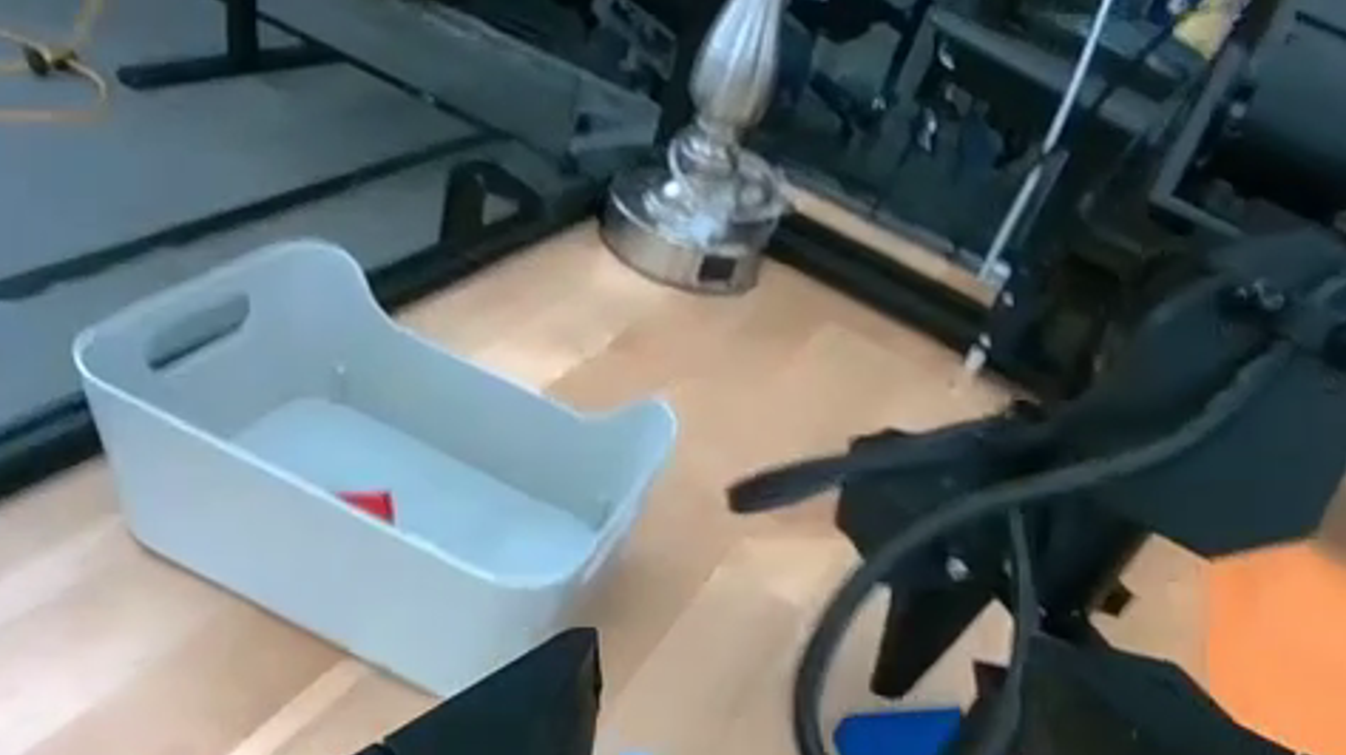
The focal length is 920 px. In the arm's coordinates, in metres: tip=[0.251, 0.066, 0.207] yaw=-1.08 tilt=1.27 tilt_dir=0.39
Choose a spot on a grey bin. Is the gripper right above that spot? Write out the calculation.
Grey bin: pixel (228, 458)
Where the gripper would land: below the picture
Error right in the picture ≈ -0.137 m
Error up in the picture ≈ 0.175 m
Picture right, in the arm's axes = (cos(yaw), sin(yaw)) = (cos(-1.08), sin(-1.08)) = (0.471, -0.882)
Picture up, in the arm's axes = (-sin(yaw), cos(yaw)) = (0.882, 0.471)
Move = error right × picture right + error up × picture up = -0.137 × (0.471, -0.882) + 0.175 × (0.882, 0.471) = (0.090, 0.203) m
Goal = tip + move = (0.251, 0.066) + (0.090, 0.203) = (0.341, 0.269) m
Distance to move = √(0.090² + 0.203²) = 0.222 m
Lined up (within 0.02 m)? 0.222 ≥ 0.02, so no
